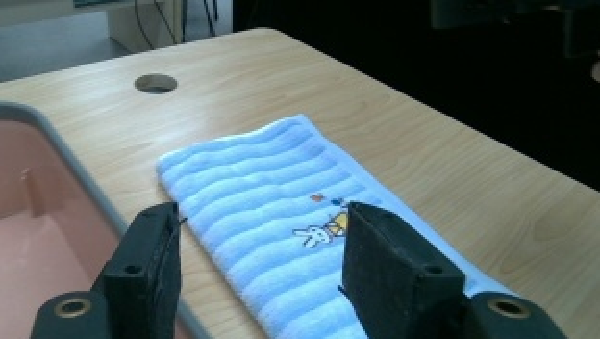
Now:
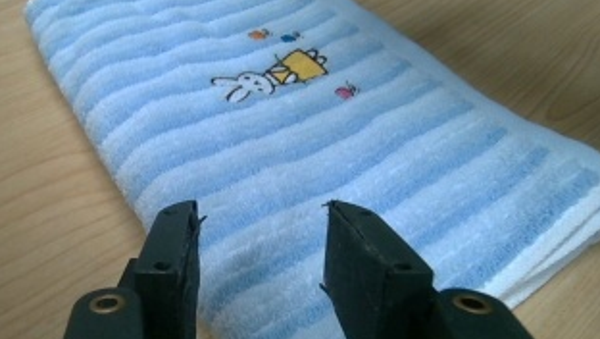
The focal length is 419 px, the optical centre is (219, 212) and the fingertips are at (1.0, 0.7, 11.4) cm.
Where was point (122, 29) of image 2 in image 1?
[230, 188]
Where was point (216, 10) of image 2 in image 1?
[286, 176]
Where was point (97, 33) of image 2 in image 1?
[214, 189]
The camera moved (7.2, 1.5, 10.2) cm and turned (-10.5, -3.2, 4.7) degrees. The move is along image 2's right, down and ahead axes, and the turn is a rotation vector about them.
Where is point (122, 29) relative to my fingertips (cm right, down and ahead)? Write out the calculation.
Match in image 1: (230, 188)
Lens distortion: small
Corrected for the turn = (230, 188) rotated by (10.5, 3.2, -4.7) degrees = (249, 107)
Shift in x = 249 − 122 = 127 px
Pixels from centre = 249 − 219 = 30 px
Depth = (focal length × move right − pixels from centre × move ahead) / shift = (419 × 7.2 − 30 × 10.2) / 127 = (3016.8 − 306) / 127 = 2710.8 / 127 = 21.3 cm
Right of the camera = (x − centre x) × depth / focal length = (122 − 219) × 21.3 / 419 = -4.9 cm
Down from the camera = (y − centre y) × depth / focal length = (29 − 212) × 21.3 / 419 = -9.3 cm
Offset = (right, down, depth) − fingertips = (-4.9, -9.3, 21.3) − (1.0, 0.7, 11.4) = (-5.9, -10.0, 9.9) cm
Is that point where the fingertips would close? no
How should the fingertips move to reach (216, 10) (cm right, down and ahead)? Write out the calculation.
Match in image 1: (286, 176)
Lens distortion: small
Corrected for the turn = (286, 176) rotated by (10.5, 3.2, -4.7) degrees = (306, 89)
Shift in x = 306 − 216 = 90 px
Pixels from centre = 306 − 219 = 87 px
Depth = (focal length × move right − pixels from centre × move ahead) / shift = (419 × 7.2 − 87 × 10.2) / 90 = (3016.8 − 887.4) / 90 = 2129.4 / 90 = 23.7 cm
Right of the camera = (x − centre x) × depth / focal length = (216 − 219) × 23.7 / 419 = -0.2 cm
Down from the camera = (y − centre y) × depth / focal length = (10 − 212) × 23.7 / 419 = -11.4 cm
Offset = (right, down, depth) − fingertips = (-0.2, -11.4, 23.7) − (1.0, 0.7, 11.4) = (-1.2, -12.1, 12.3) cm
Is that point where the fingertips would close? no
